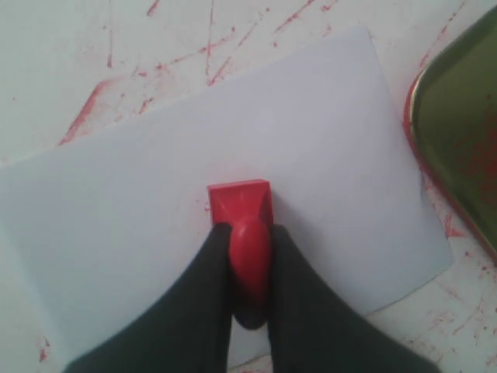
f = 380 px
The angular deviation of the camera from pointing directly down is 10°.
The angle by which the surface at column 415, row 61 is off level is 0°.
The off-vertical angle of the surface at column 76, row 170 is 89°.
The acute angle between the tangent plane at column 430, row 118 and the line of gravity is 88°.
